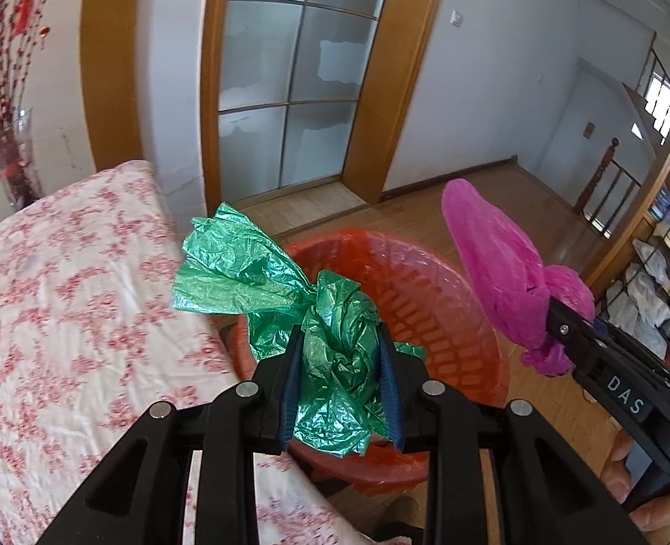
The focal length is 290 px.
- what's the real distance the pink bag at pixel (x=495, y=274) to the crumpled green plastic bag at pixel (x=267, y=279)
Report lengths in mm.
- A straight line from the pink bag at pixel (x=495, y=274) to the crumpled green plastic bag at pixel (x=267, y=279) would be 114 millimetres long.
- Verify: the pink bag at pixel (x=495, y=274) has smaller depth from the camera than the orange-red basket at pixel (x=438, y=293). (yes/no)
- Yes.
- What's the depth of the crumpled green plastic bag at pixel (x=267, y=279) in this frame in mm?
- The camera is separated from the crumpled green plastic bag at pixel (x=267, y=279) by 124 millimetres.
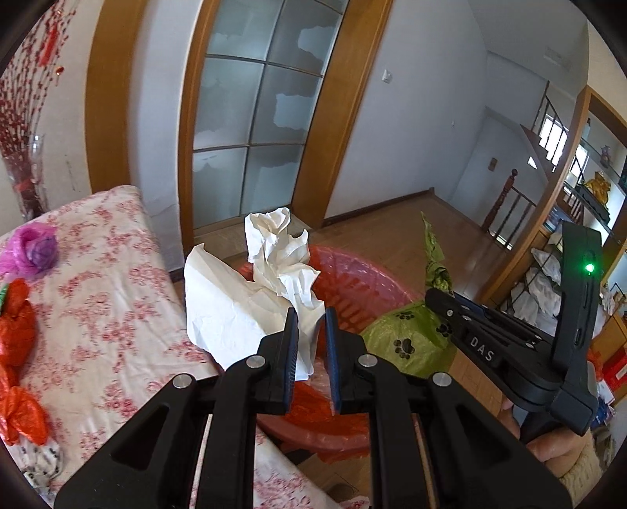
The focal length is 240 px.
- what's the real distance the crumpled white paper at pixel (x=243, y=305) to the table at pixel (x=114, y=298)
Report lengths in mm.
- A straight line from the crumpled white paper at pixel (x=243, y=305) to the table at pixel (x=114, y=298) would be 204 millimetres long.
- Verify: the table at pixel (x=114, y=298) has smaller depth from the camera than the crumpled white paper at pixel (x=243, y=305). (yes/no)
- No.
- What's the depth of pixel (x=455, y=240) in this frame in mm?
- The camera is separated from pixel (x=455, y=240) by 2427 millimetres.
